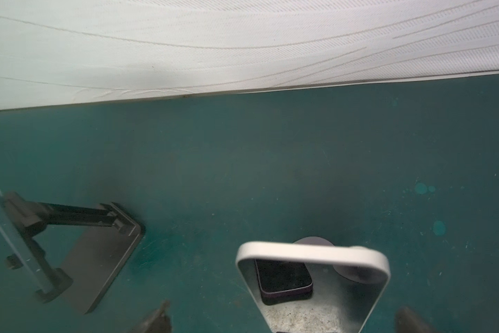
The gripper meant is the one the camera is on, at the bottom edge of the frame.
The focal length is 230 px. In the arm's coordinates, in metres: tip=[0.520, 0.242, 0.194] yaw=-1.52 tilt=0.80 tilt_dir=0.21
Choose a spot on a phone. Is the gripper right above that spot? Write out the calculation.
Phone: pixel (334, 304)
Going straight down, the gripper lands at: (291, 304)
Gap right in the picture ≈ 0.024 m
Gap up in the picture ≈ 0.001 m
Picture right, in the arm's axes = (cos(yaw), sin(yaw)) = (cos(-1.52), sin(-1.52)) = (0.051, -0.999)
Picture up, in the arm's axes = (-sin(yaw), cos(yaw)) = (0.999, 0.051)
Move = gap right × picture right + gap up × picture up = 0.024 × (0.051, -0.999) + 0.001 × (0.999, 0.051) = (0.002, -0.024) m
Target = tip + move = (0.520, 0.242) + (0.002, -0.024) = (0.522, 0.218) m
Distance to move = √(0.002² + (-0.024)²) = 0.024 m
Lined up (within 0.02 m)? 0.024 ≥ 0.02, so no
